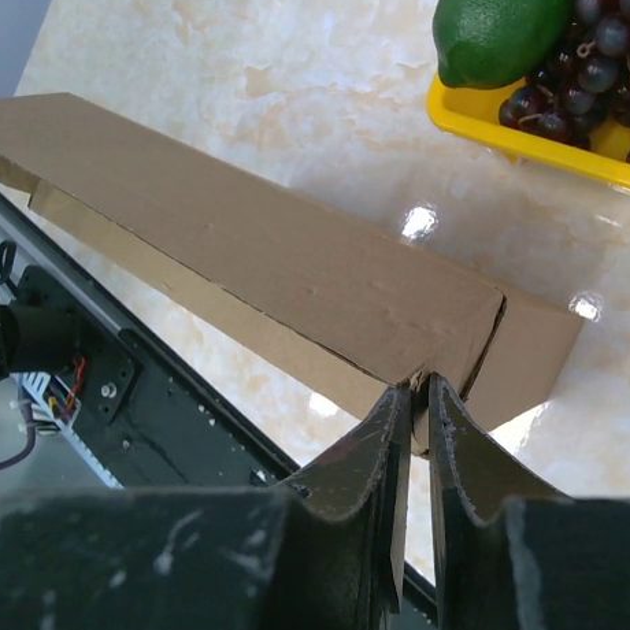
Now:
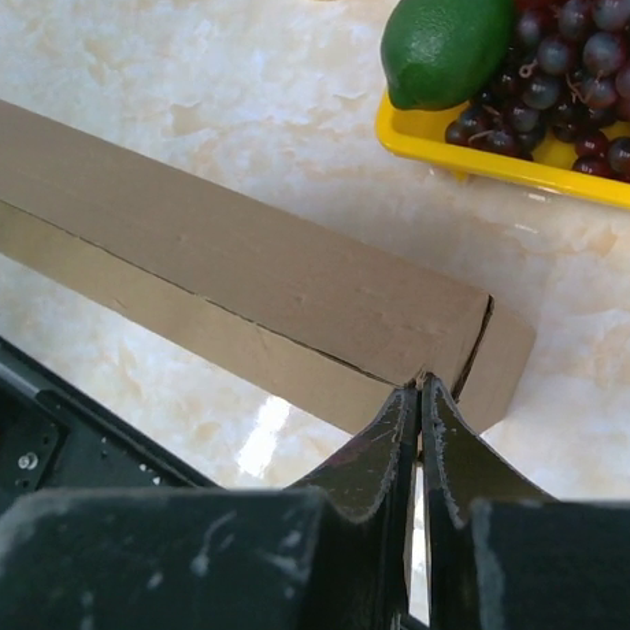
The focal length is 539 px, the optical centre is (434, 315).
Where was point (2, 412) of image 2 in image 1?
[90, 345]
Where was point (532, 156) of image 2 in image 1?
[588, 140]
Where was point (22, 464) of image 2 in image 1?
[104, 393]
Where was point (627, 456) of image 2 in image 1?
out of view
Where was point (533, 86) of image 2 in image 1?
[589, 68]
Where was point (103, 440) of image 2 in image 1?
[170, 379]
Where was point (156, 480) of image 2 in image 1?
[212, 421]
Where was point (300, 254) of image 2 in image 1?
[317, 241]
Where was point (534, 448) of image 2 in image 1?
[560, 439]
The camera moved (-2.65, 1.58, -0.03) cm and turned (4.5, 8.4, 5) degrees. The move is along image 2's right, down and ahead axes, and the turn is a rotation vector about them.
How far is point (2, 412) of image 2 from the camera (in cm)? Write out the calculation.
Same point in image 1: (90, 345)
Lens distortion: too large to triangulate
Depth ≈ 45.6 cm
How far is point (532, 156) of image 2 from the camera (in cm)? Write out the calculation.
Same point in image 1: (588, 140)
Lens distortion: small
Corrected for the turn = (588, 140) rotated by (-4.5, -8.4, -5) degrees = (490, 181)
Parallax in x = 490 − 532 = -42 px
Pixels from centre = 490 − 434 = 56 px
Depth = (focal length × move right − pixels from centre × move ahead) / parallax = (539 × (-2.65) − 56 × (-0.03)) / (-42) = (-1428.35 − (-1.68)) / (-42) = -1426.67 / (-42) = 34.0 cm
